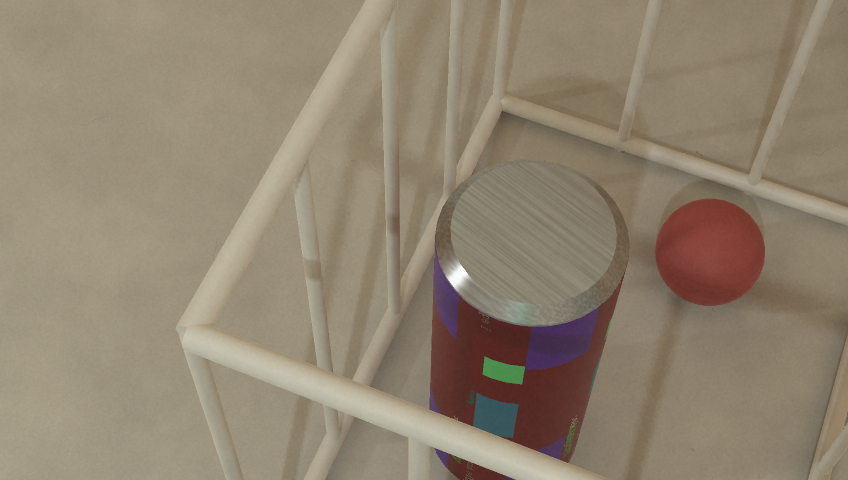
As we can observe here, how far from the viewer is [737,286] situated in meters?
0.467

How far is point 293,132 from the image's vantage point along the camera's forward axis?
1.003 ft

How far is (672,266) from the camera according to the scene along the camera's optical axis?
470 millimetres

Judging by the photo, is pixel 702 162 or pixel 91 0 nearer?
pixel 702 162

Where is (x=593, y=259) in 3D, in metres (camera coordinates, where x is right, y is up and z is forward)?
(0.045, -0.005, 0.346)

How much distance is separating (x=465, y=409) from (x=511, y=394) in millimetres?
26

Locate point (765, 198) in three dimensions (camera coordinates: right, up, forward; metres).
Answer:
(0.135, 0.016, 0.514)

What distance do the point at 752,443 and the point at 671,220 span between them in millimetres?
85

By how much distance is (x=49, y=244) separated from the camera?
0.503 metres

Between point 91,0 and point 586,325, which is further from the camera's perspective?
point 91,0

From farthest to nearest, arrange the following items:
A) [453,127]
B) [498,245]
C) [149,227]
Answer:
[149,227] → [453,127] → [498,245]

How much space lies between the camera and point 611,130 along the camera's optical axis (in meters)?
0.525

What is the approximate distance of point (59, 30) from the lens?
1.836 feet

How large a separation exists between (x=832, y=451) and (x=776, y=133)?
121mm

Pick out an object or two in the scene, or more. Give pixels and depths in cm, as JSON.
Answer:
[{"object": "ball", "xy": [710, 252], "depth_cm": 46.2}]

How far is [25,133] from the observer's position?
53.1 centimetres

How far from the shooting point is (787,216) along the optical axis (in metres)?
0.513

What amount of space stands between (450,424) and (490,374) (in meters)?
0.104
